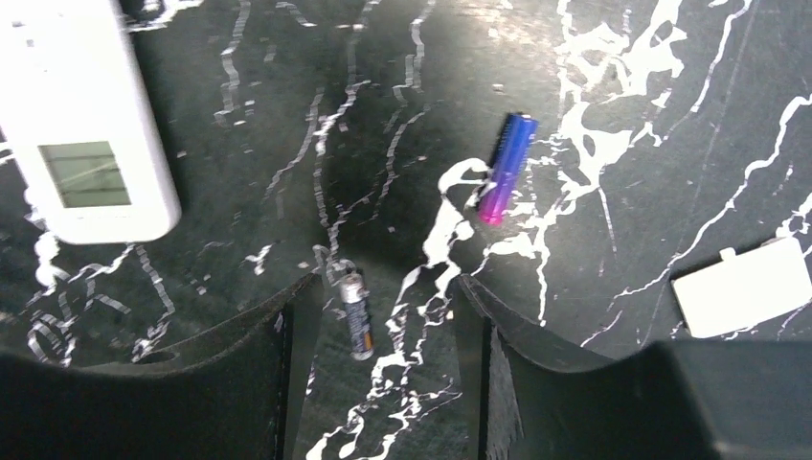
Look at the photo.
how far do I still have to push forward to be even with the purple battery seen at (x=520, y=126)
1.8 in
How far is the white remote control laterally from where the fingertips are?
4.3 in to the left
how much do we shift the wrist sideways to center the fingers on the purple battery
2.0 in to the right
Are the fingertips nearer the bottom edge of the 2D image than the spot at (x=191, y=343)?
no
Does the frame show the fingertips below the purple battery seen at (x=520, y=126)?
yes
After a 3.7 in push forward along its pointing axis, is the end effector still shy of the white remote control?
no
